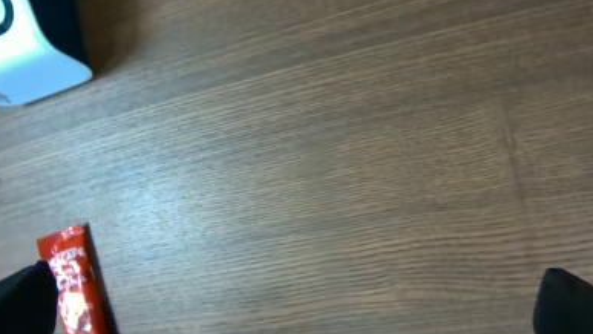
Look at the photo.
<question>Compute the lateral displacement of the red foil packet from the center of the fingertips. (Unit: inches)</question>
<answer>left 6.3</answer>
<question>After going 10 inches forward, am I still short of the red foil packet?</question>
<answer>Nope</answer>
